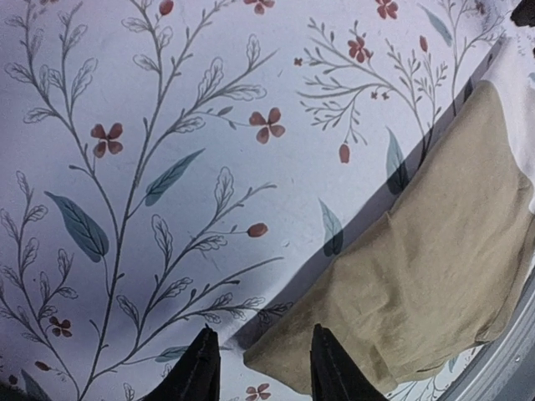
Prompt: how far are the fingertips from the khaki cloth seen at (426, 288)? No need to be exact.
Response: approx. 94 millimeters

